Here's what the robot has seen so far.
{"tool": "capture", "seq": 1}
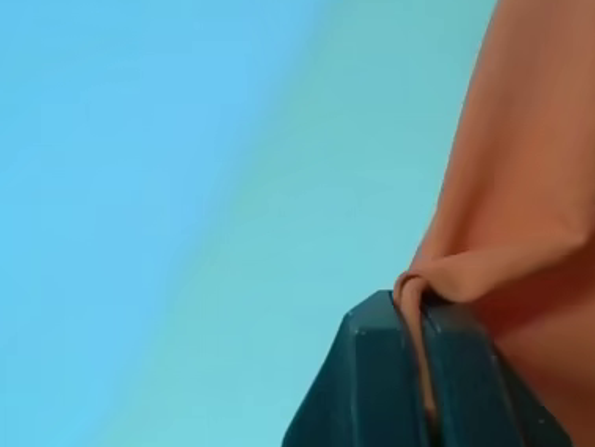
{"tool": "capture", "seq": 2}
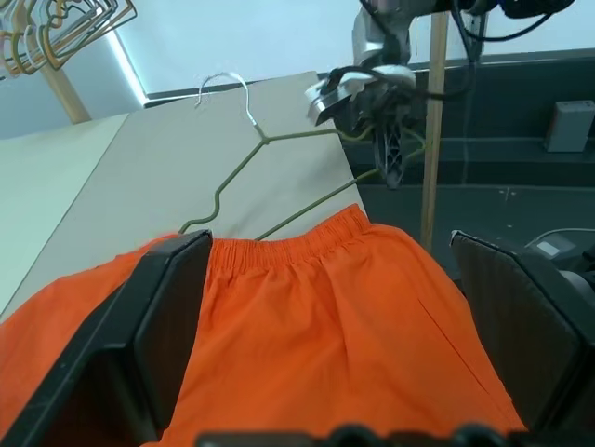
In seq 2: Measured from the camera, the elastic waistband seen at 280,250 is 14.1in away.
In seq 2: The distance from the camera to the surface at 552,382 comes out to 2.6in.
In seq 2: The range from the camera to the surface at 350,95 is 14.7in.
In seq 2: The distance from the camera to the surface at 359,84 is 14.4in.
